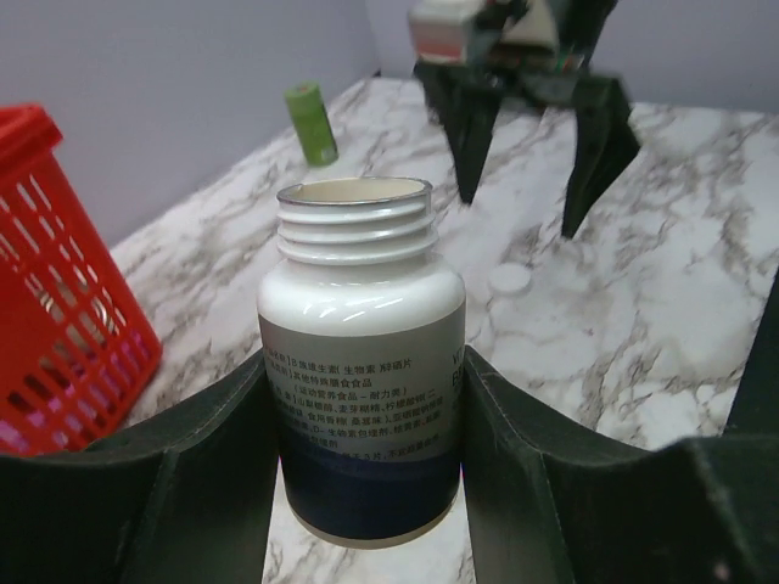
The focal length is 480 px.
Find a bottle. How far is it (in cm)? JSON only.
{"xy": [360, 309], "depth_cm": 9.4}
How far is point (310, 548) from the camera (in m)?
0.317
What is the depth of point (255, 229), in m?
0.610
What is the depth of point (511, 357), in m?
0.394
